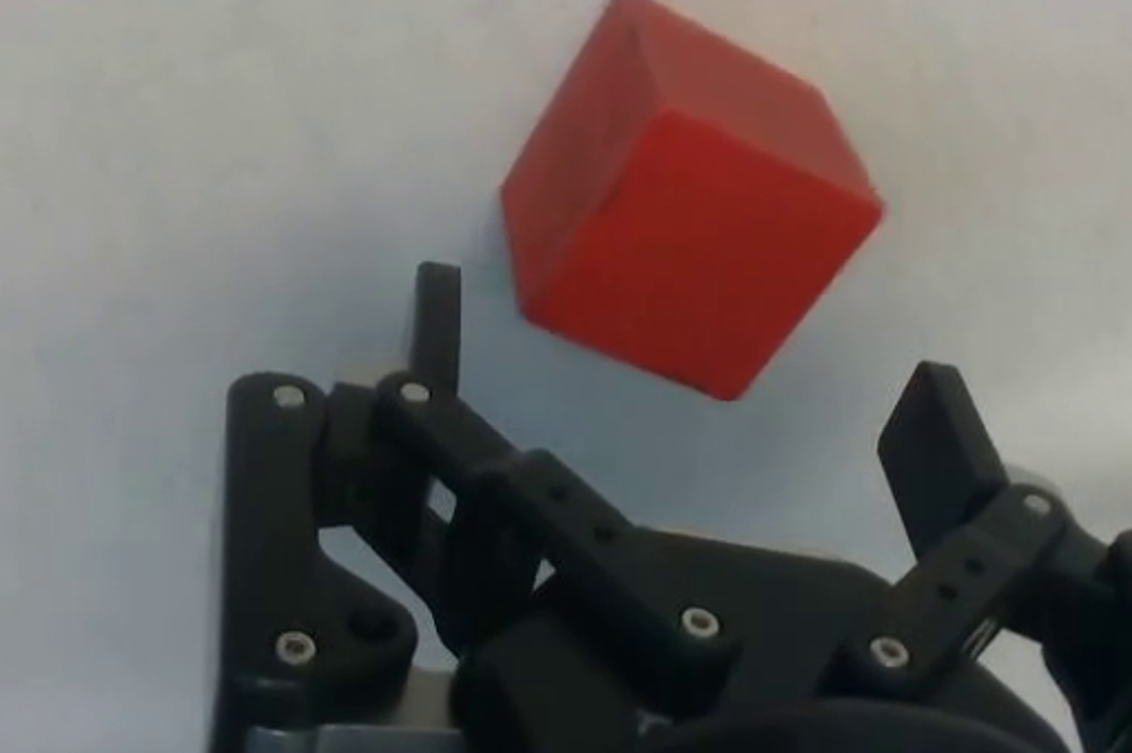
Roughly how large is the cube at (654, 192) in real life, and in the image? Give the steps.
True size ≈ 6.8 cm
Edge pixels: (536, 125), (823, 289)
Apparent size = √((823 - 536)² + (289 - 125)²) = 331 px
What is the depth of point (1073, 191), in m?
0.303
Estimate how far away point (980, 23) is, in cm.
27.4
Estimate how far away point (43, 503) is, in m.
0.334
